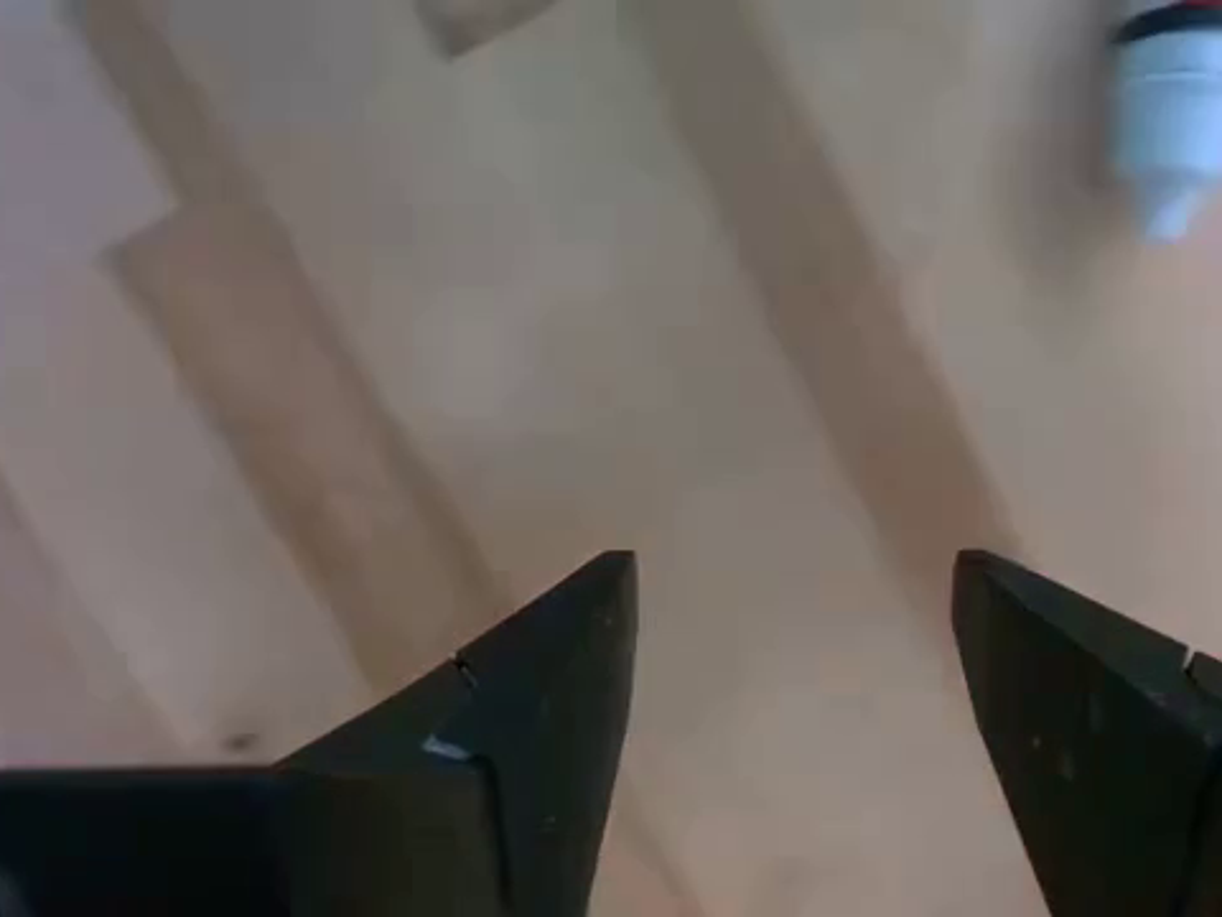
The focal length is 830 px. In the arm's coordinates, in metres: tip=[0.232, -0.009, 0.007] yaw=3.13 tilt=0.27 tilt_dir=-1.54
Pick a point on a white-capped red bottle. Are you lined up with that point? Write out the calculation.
White-capped red bottle: pixel (1185, 95)
Spot straight below the gripper: (804, 566)
Offset right in the image ≈ 0.048 m
Offset up in the image ≈ 0.067 m
Image right, in the arm's axes = (cos(yaw), sin(yaw)) = (cos(3.13), sin(3.13)) = (-1.000, 0.012)
Image up, in the arm's axes = (-sin(yaw), cos(yaw)) = (-0.012, -1.000)
Move = offset right × image right + offset up × image up = 0.048 × (-1.000, 0.012) + 0.067 × (-0.012, -1.000) = (-0.049, -0.066) m
New position = tip + move = (0.232, -0.009) + (-0.049, -0.066) = (0.183, -0.075) m
Distance to move = √((-0.049)² + (-0.066)²) = 0.082 m
Lined up (within 0.02 m)? 0.082 ≥ 0.02, so no
